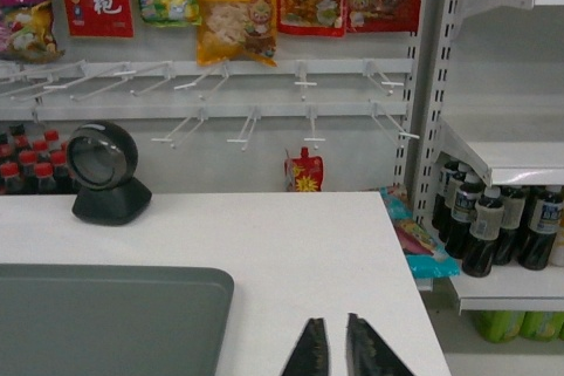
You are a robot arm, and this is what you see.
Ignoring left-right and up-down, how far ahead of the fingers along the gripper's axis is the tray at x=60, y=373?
~21.9 cm
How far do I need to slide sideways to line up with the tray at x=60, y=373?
21.9 cm to the left
